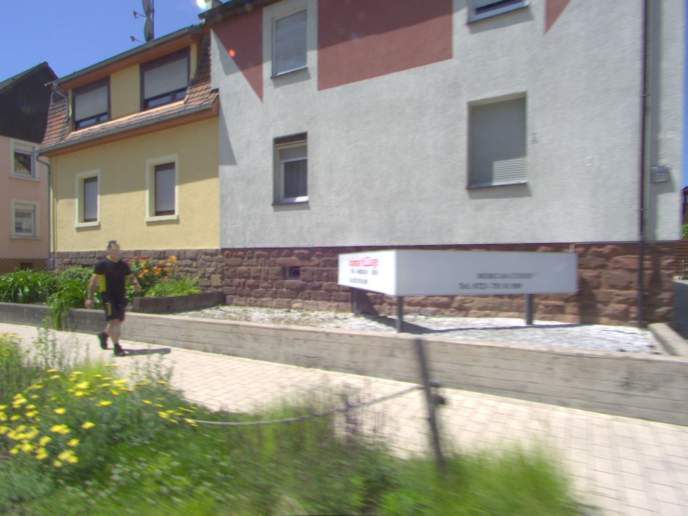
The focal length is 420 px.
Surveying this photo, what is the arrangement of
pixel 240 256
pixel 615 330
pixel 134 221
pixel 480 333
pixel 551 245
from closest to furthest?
pixel 480 333
pixel 615 330
pixel 551 245
pixel 240 256
pixel 134 221

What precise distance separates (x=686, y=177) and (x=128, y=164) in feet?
42.3

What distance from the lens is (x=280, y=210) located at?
31.1 ft

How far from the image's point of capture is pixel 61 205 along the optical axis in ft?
46.1

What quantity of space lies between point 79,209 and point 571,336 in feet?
46.8

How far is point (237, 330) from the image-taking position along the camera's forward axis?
6.39 meters

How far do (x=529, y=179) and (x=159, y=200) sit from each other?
962 cm

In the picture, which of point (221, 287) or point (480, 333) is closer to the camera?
point (480, 333)

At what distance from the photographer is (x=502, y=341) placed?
17.6 feet

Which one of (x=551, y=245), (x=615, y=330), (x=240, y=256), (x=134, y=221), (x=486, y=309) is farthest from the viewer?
(x=134, y=221)

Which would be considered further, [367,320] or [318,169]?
[318,169]

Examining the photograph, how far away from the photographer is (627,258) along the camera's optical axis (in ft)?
21.0

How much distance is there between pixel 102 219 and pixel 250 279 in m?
6.30

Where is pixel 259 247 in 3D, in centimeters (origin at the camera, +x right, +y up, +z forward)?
(-199, 22, 977)

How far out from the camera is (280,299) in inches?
373

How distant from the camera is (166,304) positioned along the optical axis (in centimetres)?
869

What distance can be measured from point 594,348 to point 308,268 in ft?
18.4

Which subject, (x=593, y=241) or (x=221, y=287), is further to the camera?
(x=221, y=287)

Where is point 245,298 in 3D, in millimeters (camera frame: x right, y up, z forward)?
(-2357, -920, 9986)

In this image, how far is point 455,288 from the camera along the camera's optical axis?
235 inches

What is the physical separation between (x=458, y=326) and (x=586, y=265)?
2.20m

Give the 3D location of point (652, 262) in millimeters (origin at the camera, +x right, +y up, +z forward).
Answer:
(4445, -59, 6279)

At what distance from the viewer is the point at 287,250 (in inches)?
370
